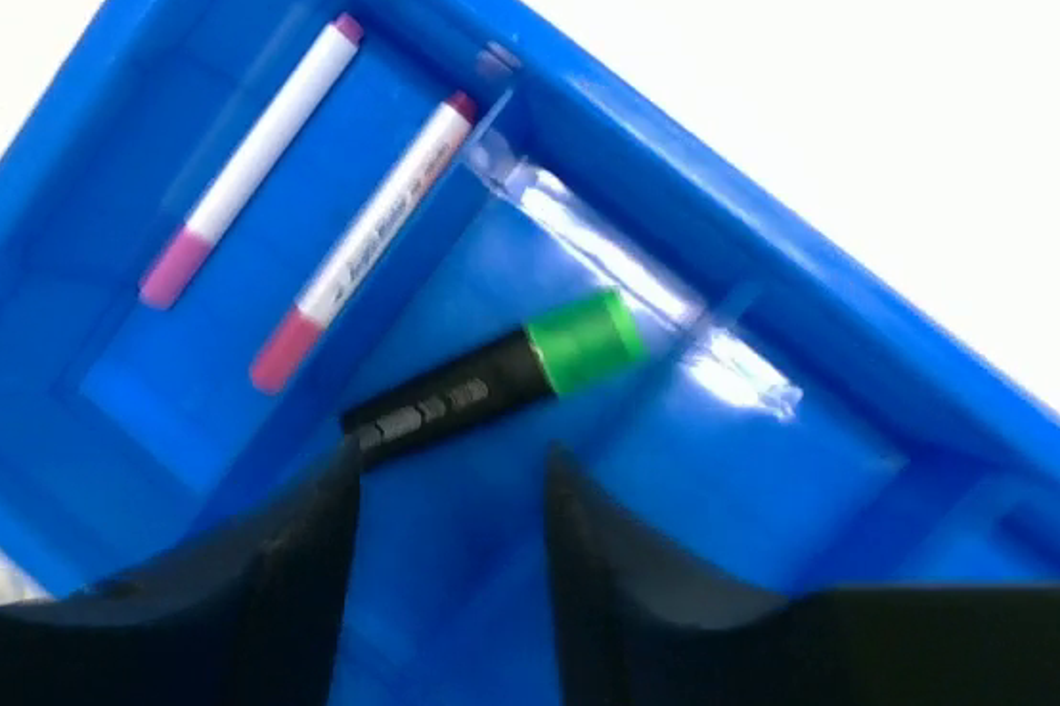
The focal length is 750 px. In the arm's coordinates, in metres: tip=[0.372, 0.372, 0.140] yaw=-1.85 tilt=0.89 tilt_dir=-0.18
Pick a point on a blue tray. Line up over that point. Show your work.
Blue tray: pixel (808, 433)
Where the gripper would land: (503, 421)
Error right in the picture: about 0.100 m
Error up in the picture: about -0.004 m
Picture right, in the arm's axes = (cos(yaw), sin(yaw)) = (cos(-1.85), sin(-1.85)) = (-0.276, -0.961)
Picture up, in the arm's axes = (-sin(yaw), cos(yaw)) = (0.961, -0.276)
Move = error right * picture right + error up * picture up = 0.100 * (-0.276, -0.961) + (-0.004) * (0.961, -0.276) = (-0.031, -0.095) m
New position = tip + move = (0.372, 0.372) + (-0.031, -0.095) = (0.341, 0.277) m
Length of the move = sqrt((-0.031)^2 + (-0.095)^2) = 0.100 m
Already lined up (within 0.02 m)? 0.100 >= 0.02, so no
